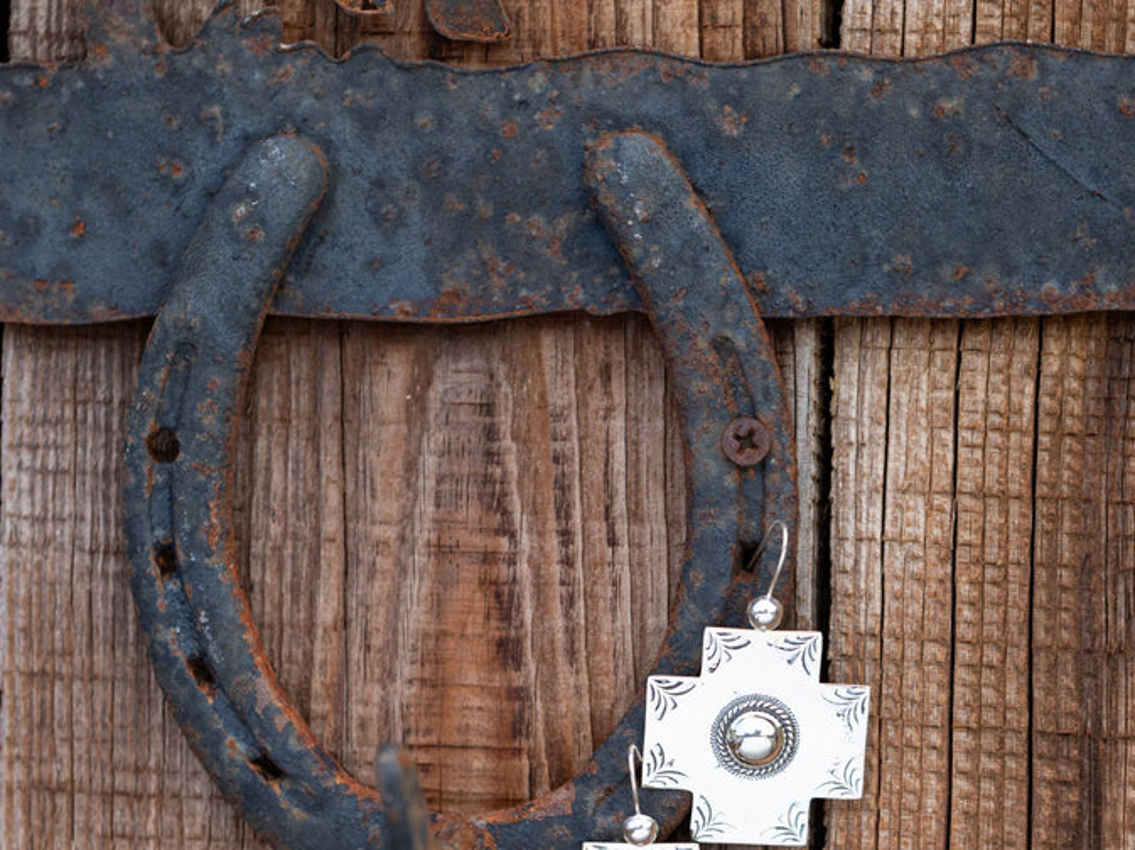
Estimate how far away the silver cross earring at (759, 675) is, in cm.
77.1
